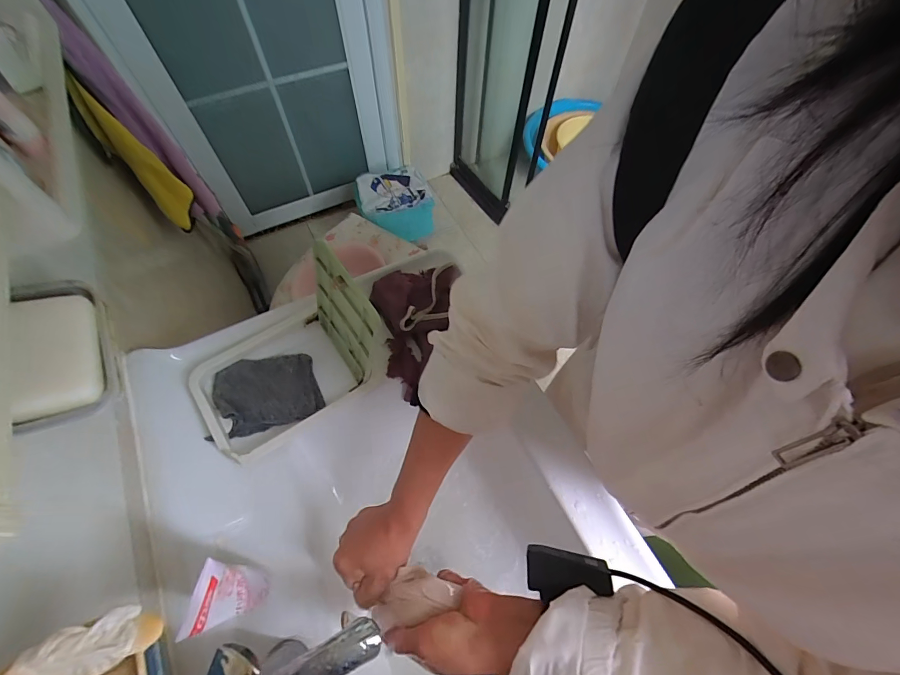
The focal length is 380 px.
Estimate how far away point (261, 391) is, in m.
0.51
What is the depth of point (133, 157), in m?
0.71
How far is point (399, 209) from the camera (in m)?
1.35
